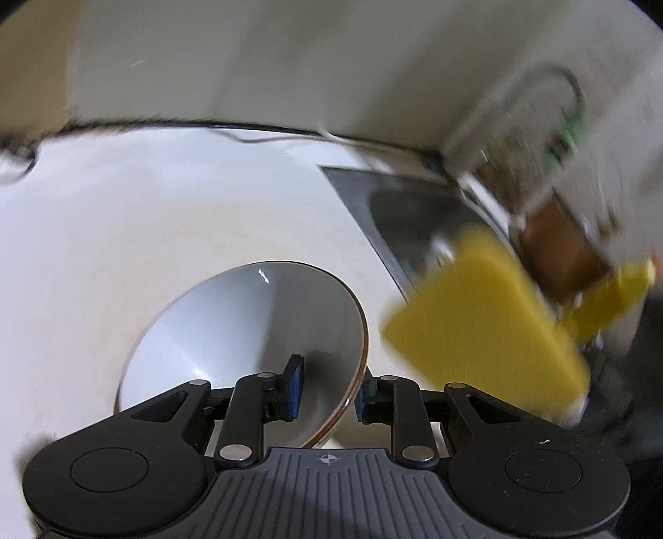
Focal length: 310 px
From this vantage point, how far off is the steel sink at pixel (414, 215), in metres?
around 0.405 m
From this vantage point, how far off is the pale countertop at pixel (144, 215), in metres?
around 0.211 m
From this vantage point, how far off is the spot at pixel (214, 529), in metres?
around 0.039 m
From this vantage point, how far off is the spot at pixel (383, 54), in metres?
around 0.309 m
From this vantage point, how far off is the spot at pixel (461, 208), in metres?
around 0.512 m
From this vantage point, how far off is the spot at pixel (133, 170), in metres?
around 0.228 m
